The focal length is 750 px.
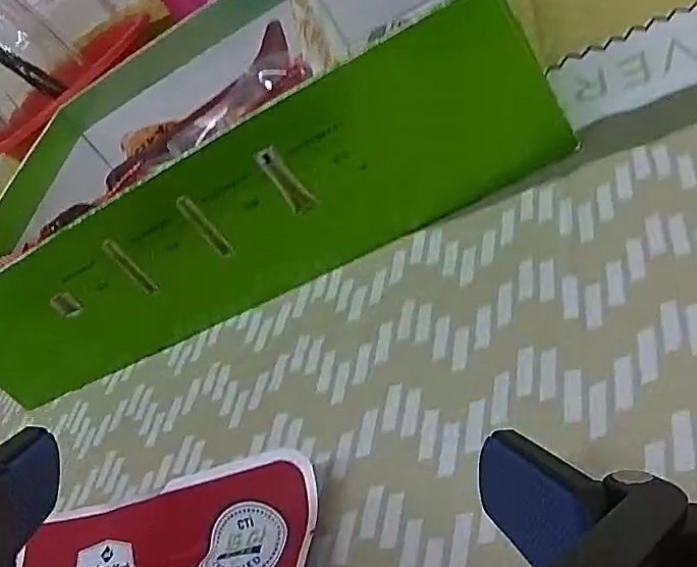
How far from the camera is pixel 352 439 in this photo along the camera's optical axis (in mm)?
220

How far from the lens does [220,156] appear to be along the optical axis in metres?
0.25

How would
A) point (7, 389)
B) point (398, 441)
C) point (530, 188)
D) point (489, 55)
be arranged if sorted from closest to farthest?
point (398, 441)
point (489, 55)
point (530, 188)
point (7, 389)

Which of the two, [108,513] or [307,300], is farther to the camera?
[307,300]

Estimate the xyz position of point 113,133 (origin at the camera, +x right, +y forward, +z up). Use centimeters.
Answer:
(-15.4, 47.8, 9.9)

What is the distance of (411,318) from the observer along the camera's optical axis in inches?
9.60

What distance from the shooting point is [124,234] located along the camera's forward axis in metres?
0.27

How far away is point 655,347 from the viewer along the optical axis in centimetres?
18.2

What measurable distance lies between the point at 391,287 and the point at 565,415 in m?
0.09

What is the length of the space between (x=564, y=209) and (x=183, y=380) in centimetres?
15.6

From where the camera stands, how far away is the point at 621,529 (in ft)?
0.27

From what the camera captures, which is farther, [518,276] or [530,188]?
[530,188]

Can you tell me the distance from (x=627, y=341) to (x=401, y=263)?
97 millimetres

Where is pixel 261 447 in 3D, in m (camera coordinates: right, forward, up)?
(-0.027, 0.239, -0.052)

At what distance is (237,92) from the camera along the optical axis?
0.33m

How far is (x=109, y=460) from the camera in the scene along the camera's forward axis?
0.28 m

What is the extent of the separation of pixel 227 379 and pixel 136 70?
25.7 centimetres

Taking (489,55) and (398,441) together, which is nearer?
(398,441)

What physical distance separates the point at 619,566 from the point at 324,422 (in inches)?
6.43

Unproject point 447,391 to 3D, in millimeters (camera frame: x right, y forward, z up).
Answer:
(28, 212, -30)

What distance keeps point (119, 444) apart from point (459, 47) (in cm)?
19.3

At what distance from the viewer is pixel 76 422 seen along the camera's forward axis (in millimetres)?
313

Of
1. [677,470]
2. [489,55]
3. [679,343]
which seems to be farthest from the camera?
[489,55]
